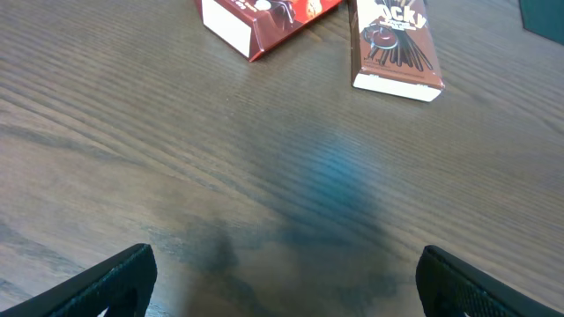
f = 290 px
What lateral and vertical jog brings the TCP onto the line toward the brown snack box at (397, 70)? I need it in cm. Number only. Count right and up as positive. (9.5, 3.4)
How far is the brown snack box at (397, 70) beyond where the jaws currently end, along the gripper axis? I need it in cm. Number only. 17.7
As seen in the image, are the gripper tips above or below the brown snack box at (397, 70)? below
